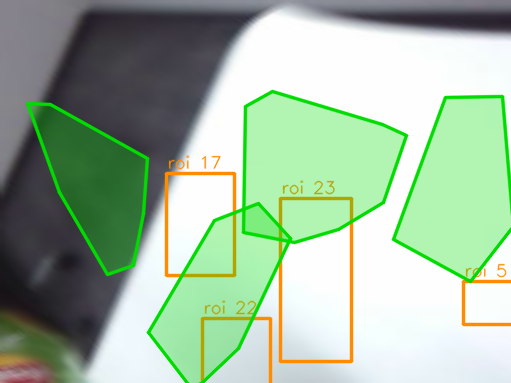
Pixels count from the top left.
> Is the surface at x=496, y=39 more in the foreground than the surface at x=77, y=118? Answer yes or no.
Yes.
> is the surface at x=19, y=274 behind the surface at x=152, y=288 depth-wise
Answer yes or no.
No.
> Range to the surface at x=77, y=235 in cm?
Roughly 239.9 cm.
